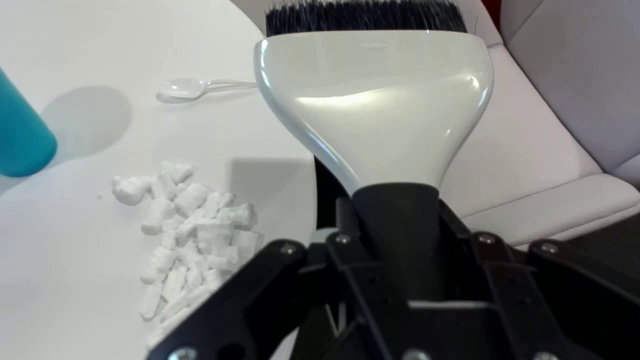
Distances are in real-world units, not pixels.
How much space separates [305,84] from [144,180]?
0.278m

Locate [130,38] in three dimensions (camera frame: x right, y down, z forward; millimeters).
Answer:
(-246, -183, 469)

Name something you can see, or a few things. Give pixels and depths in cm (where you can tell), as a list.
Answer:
- brush [375,99]: 16.0 cm
- clear plastic spoon [184,88]
- grey chair [540,139]: 79.9 cm

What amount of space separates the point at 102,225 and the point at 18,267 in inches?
2.92

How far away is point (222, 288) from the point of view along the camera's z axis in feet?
0.327

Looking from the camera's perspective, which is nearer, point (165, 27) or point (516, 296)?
point (516, 296)

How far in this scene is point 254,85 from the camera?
0.445 metres

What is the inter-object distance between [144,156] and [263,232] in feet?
0.511

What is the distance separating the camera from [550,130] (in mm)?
813

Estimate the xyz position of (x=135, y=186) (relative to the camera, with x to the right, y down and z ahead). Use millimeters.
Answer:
(-189, 5, 368)

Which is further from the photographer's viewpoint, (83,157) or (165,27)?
(165,27)

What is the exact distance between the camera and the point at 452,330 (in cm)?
8.7

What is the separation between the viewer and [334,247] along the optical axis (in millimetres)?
121

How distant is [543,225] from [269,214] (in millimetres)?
482

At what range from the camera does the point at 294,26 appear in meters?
0.178

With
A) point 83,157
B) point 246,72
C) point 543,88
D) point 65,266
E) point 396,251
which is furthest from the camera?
point 543,88

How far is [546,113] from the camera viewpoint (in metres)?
0.836

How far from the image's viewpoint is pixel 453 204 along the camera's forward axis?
0.715 meters
